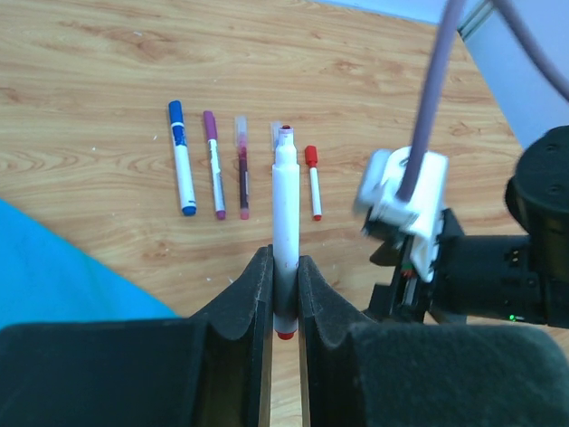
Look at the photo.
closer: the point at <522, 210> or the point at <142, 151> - the point at <522, 210>
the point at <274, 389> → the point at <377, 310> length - 17.1 centimeters
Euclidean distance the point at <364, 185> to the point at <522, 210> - 7.7 centimeters
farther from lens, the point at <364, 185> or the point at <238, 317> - the point at <364, 185>
